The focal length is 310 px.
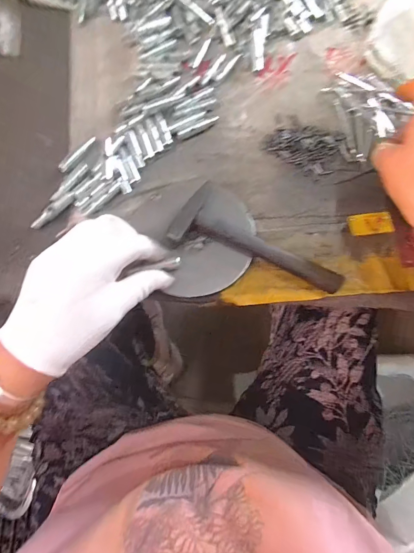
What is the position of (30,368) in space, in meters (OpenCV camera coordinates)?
(-0.128, 0.067, 0.236)

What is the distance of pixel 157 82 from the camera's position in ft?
1.276

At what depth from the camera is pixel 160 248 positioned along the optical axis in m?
0.294

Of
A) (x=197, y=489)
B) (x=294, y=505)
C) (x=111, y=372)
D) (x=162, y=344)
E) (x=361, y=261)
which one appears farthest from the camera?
(x=162, y=344)

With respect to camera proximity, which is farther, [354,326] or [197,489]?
[354,326]

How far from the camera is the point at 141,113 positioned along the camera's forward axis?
0.372 metres

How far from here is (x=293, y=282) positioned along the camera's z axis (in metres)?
0.318

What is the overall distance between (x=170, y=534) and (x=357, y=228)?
1.070 ft

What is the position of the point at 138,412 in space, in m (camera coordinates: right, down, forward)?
(-0.096, 0.191, 0.449)

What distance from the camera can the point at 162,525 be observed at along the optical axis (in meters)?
0.245

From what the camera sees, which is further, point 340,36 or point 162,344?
point 162,344

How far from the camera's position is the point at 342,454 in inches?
15.57

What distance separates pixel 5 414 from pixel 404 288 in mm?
367

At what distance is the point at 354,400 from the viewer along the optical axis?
401mm

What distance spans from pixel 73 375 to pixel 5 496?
12.35 inches

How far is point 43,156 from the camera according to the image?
36.3cm

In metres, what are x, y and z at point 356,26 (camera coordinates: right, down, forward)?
(0.208, -0.348, 0.418)

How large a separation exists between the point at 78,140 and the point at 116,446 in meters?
0.376

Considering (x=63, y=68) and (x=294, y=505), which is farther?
(x=63, y=68)

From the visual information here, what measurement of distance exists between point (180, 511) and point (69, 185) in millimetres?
328

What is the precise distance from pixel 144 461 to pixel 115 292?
22.5cm

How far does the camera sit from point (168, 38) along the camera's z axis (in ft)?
1.324

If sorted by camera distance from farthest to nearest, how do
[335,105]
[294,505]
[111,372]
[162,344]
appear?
[162,344], [111,372], [335,105], [294,505]
